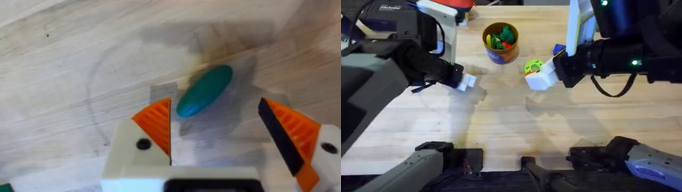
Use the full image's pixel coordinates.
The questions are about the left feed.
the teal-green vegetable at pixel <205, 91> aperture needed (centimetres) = 3.3
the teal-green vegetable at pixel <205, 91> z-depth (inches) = 9.2
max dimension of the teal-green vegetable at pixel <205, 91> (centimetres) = 8.9
